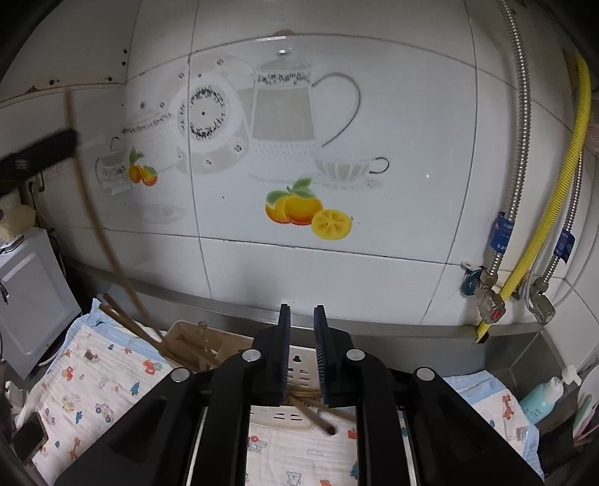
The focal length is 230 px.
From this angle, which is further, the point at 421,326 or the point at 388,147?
the point at 421,326

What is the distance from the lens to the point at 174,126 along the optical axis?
0.225 meters

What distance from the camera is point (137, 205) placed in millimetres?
291

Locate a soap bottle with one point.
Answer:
(542,396)

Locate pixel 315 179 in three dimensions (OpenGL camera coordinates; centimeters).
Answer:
(1.8, 8.0, -23.5)

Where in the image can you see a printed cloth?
[86,381]

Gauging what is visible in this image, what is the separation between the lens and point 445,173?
203 millimetres

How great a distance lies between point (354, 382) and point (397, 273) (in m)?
0.229

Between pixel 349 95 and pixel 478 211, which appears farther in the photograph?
pixel 478 211

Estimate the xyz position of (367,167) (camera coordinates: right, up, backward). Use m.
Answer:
(0.071, 0.090, -0.219)

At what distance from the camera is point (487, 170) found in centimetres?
18.6

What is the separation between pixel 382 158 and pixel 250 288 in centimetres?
24.3

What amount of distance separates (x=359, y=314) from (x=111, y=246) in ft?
1.560

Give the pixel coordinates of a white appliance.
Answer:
[29,295]

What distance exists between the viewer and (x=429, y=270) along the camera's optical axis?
26.2cm

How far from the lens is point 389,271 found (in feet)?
0.897

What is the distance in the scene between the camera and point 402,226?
0.796 ft

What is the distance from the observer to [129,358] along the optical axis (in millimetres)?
330

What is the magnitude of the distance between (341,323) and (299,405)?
137mm
